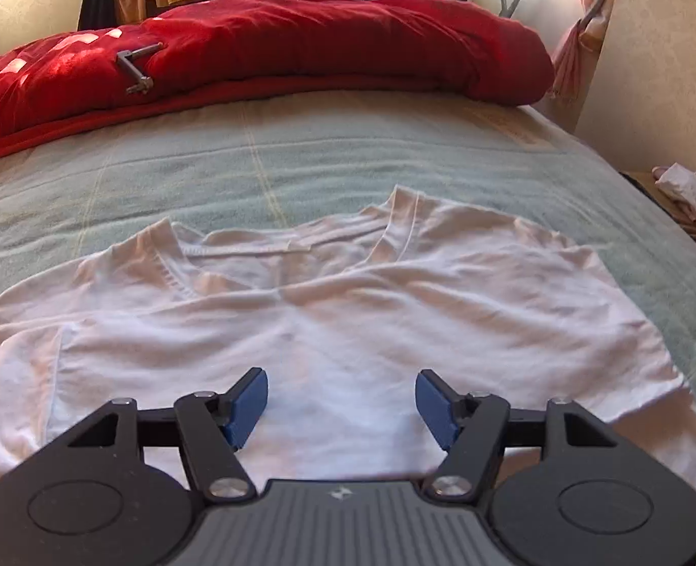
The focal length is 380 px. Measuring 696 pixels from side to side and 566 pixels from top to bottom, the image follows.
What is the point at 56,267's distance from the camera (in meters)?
0.200

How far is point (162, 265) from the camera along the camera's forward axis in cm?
21.6

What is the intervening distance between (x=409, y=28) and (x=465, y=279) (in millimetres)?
481

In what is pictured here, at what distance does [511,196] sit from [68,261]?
38.1 cm

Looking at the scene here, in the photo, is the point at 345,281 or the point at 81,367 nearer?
the point at 81,367

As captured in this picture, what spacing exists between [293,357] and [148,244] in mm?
128

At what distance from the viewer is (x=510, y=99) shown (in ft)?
2.008

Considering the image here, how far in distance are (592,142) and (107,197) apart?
182.7 centimetres

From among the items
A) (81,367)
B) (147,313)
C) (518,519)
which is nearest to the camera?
(518,519)

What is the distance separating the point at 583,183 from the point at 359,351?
418mm

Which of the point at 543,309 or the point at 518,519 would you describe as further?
the point at 543,309

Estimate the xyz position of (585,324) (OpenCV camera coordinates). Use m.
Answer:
(0.148, 0.025, 0.201)

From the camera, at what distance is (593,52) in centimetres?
123.4

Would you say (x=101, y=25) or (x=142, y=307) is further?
(x=101, y=25)

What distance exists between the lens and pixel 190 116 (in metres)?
0.416

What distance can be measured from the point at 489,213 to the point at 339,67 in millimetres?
370

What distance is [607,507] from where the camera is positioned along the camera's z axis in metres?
0.046

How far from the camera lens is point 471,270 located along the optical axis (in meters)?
0.230

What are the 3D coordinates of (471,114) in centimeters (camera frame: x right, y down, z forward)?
(19.7, -26.7, 53.6)

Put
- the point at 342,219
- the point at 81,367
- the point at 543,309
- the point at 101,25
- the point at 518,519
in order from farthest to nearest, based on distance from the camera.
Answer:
the point at 101,25, the point at 342,219, the point at 543,309, the point at 81,367, the point at 518,519

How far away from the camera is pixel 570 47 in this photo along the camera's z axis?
4.367ft

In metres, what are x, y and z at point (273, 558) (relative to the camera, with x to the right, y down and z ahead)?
(-0.011, 0.040, 0.044)

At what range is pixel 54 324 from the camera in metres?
0.166
